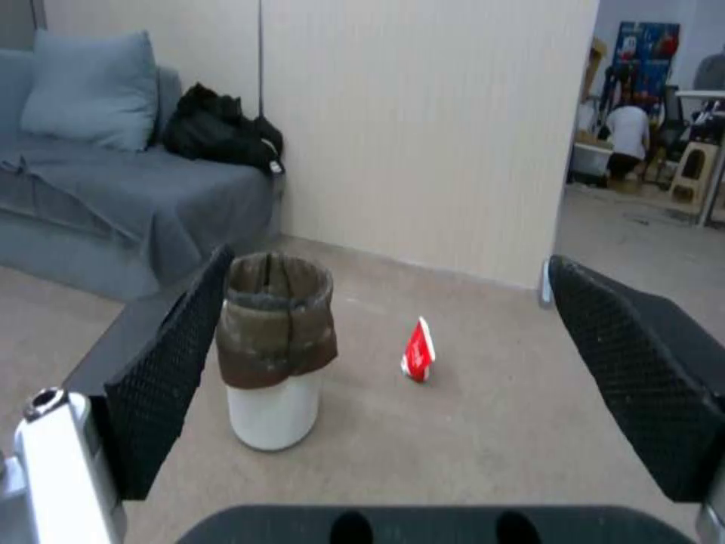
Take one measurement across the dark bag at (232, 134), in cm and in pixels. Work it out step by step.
Real span ≈ 48.3 cm
Opposite edges: (174, 114), (281, 151)
Span in the image = √((281 − 174)² + (151 − 114)²) = 113 px
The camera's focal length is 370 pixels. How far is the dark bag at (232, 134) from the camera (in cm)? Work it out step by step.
Depth = focal length × real span / span in the image = 370 × 48.3 / 113 = 158.2 cm
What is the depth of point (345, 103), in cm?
158.2
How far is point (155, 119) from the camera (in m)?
1.632
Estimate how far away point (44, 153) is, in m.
1.303
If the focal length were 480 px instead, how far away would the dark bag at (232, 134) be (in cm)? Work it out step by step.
Depth = focal length × real span / span in the image = 480 × 48.3 / 113 = 205.2 cm
